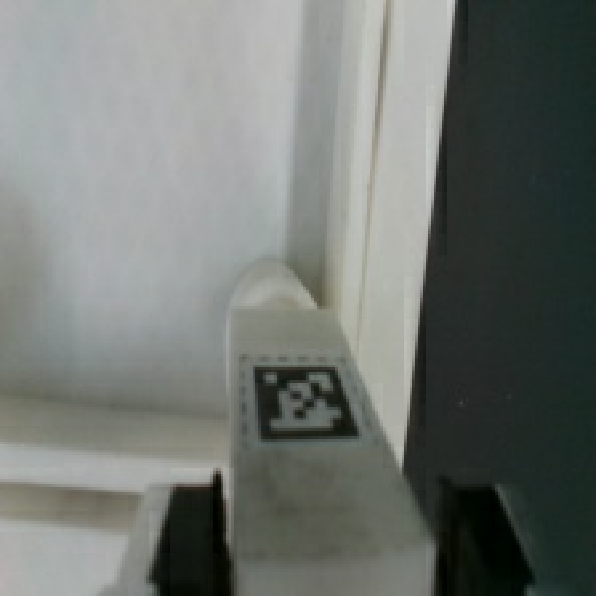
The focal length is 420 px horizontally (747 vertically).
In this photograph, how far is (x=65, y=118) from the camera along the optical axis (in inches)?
5.44

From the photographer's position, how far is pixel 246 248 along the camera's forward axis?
15.4 cm

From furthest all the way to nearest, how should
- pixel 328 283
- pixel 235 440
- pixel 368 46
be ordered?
pixel 328 283 > pixel 368 46 > pixel 235 440

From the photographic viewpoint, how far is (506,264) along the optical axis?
181mm

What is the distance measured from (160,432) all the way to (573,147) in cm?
18.1

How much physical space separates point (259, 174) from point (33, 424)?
0.277ft

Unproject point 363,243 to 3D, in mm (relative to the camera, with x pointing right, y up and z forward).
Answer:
(20, 9, 135)

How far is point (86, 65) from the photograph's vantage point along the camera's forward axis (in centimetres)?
13.8

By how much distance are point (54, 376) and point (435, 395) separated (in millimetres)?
145

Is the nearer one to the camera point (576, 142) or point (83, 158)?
point (83, 158)

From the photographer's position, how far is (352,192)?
13.3cm

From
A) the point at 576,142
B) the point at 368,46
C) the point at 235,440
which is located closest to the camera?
the point at 235,440

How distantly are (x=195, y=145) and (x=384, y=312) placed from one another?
73 millimetres

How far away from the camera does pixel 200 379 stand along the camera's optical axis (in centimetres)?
15.3

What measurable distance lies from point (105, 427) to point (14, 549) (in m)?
0.030

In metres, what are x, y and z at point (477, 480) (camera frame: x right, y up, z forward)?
(0.077, -0.046, 0.185)

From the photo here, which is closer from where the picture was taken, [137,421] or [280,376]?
[280,376]

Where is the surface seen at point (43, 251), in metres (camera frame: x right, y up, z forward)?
(-0.086, 0.008, 0.140)

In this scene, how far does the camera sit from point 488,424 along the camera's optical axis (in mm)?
185

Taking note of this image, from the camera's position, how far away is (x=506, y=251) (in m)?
0.180

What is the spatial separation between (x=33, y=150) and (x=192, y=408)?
2.79 inches

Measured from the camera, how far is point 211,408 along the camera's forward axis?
0.507ft

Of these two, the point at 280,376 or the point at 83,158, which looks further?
the point at 83,158
